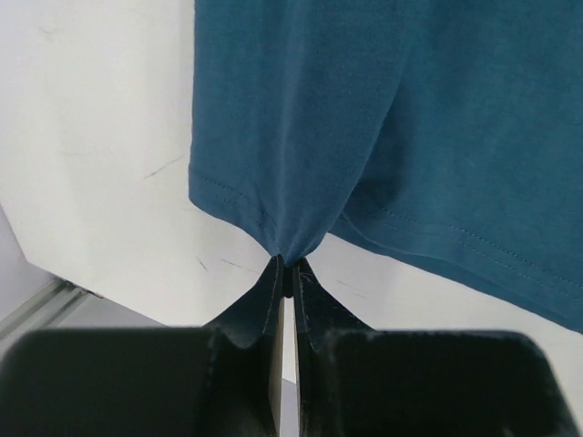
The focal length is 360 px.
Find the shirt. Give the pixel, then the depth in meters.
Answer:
(410, 137), 0.153 meters

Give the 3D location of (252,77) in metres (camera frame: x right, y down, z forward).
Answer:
(-0.018, -0.064, 0.156)

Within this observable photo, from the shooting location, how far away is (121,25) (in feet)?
0.57

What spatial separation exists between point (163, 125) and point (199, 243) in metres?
0.09

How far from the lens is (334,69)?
0.13 meters

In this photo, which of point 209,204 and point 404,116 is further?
point 209,204

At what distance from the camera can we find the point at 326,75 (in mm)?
132

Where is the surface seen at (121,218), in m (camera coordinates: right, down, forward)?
(-0.128, -0.005, 0.264)

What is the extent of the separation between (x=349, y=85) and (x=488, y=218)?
3.48 inches

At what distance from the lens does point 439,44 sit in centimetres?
13.0

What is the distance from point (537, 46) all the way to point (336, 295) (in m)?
0.16

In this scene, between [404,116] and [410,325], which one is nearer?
[404,116]

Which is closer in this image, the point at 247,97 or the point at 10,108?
the point at 247,97

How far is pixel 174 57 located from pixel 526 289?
0.675 feet

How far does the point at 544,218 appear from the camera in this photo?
153mm

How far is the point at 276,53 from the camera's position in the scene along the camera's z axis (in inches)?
5.69

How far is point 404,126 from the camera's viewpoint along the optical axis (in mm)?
151

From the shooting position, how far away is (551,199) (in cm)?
14.7
